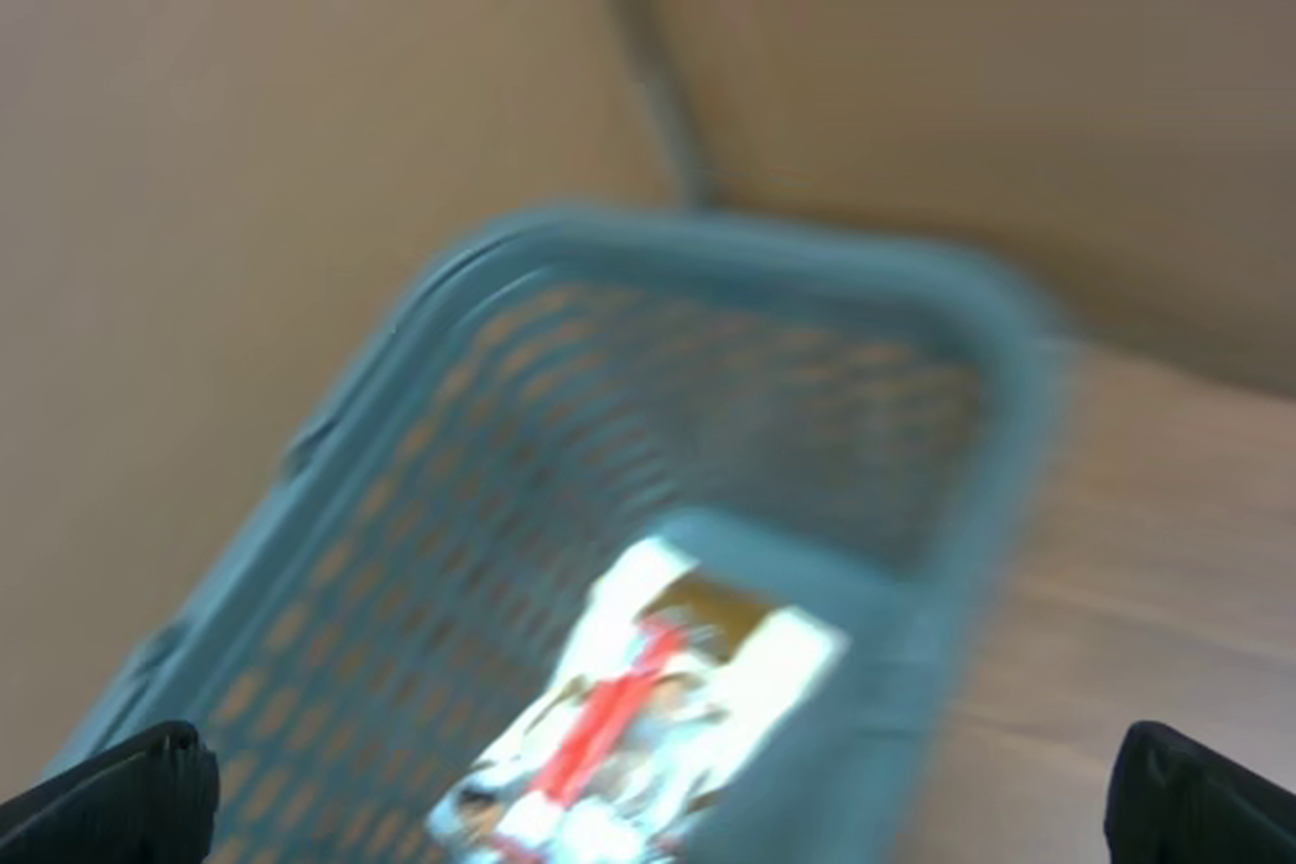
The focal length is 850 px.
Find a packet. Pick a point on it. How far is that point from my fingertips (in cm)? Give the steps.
Where the fingertips would meet: at (639, 771), depth: about 9.5 cm
Packet: at (693, 662), depth: about 51.6 cm
Ahead = object depth - fingertip depth = 51.6 - 9.5 = 42.1 cm
Right of the fingertips: about 2.9 cm
Down from the fingertips: about 8.2 cm
Total distance = sqrt(ahead^2 + right^2 + down^2) = sqrt(42.1^2 + 2.9^2 + 8.2^2) = 43.0 cm
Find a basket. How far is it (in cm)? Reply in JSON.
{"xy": [745, 389], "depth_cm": 43.3}
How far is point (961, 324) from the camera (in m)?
0.302
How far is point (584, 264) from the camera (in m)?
0.416
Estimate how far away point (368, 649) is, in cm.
44.1
